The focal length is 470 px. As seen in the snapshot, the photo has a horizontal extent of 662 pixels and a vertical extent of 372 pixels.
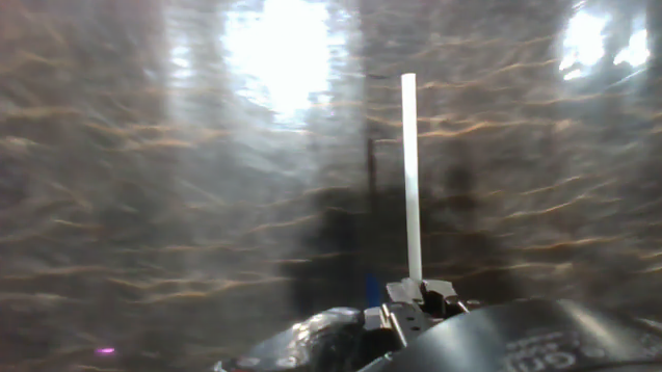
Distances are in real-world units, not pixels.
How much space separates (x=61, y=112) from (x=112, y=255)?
0.457 ft

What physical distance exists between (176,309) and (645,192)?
0.486 meters

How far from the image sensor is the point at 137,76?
1.415 feet

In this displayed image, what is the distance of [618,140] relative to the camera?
1.530 ft

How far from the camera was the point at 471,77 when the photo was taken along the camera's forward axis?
449 millimetres

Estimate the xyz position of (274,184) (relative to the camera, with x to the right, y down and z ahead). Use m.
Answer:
(-0.054, -0.001, 0.453)

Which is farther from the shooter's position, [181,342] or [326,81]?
[181,342]

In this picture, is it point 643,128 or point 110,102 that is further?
point 643,128

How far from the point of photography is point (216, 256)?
46.1 centimetres

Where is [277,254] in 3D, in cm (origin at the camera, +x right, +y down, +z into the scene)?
(-5.2, 6.7, 46.3)

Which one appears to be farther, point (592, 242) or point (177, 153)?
point (592, 242)

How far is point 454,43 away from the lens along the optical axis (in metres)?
0.444

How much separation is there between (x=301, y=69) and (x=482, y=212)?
22.6 centimetres

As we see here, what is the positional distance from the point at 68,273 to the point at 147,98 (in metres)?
0.186

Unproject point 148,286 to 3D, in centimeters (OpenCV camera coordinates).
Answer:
(-17.8, 9.8, 46.2)

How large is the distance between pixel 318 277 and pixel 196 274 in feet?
0.390

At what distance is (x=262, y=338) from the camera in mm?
477

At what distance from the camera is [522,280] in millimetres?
480

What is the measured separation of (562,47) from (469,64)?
0.092 m

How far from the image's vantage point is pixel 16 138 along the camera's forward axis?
0.434 metres

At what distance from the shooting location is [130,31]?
0.425 meters
